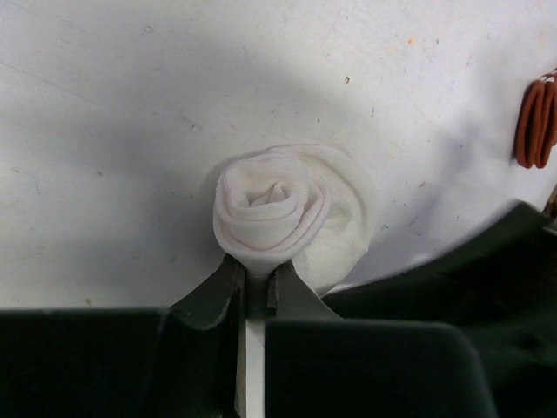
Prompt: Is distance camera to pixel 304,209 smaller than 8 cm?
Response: No.

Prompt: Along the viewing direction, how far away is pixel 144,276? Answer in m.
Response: 0.138 m.

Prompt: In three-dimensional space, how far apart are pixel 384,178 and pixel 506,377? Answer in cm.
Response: 11.1 cm.

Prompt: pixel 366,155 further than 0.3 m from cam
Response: No.

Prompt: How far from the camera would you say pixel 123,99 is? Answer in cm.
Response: 10.8 cm.

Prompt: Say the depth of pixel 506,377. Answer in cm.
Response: 14.0 cm.

